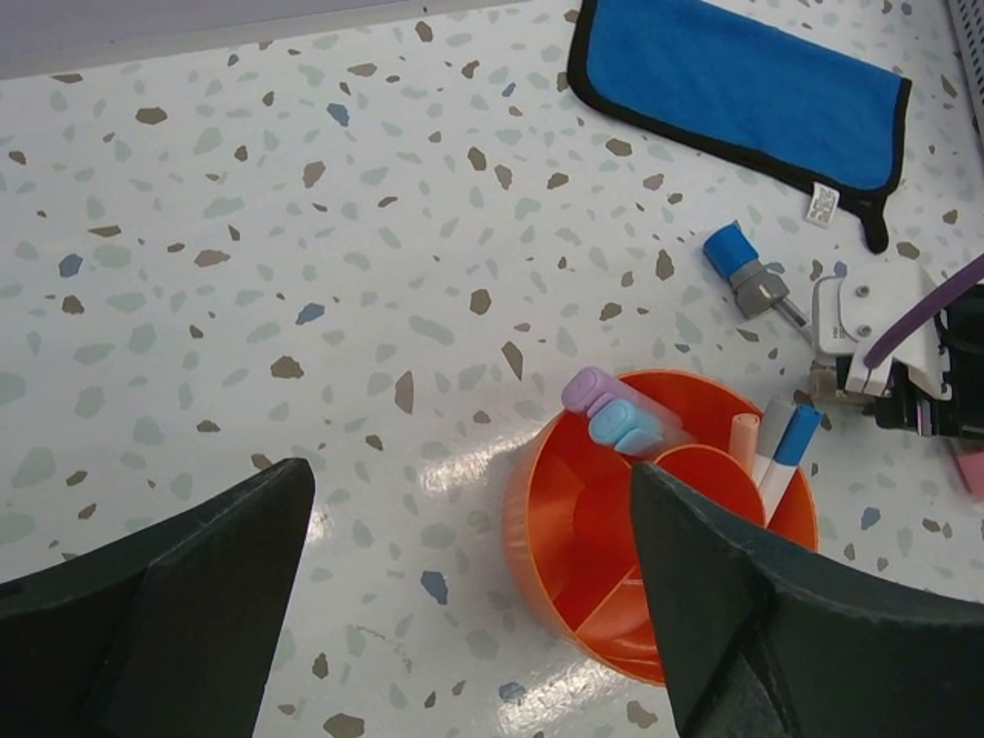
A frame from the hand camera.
Looking at this image, is the orange tub at x=572, y=560 placed to the right or the left of the light-blue cap at x=801, y=429? left
Which horizontal direction in the frame leads the light-blue cap at x=801, y=429 to the blue-capped marker at x=620, y=426? left
Is the blue-capped marker at x=620, y=426 narrow enough to fit in the gripper, which opens to 0.035 m? Return a boolean. true
With respect to the picture, does the orange tub at x=572, y=560 head down or up to reach the light-blue cap at x=801, y=429? up
In image coordinates, must the blue-capped marker at x=620, y=426 move up or down to reach the orange tub at x=572, y=560? down
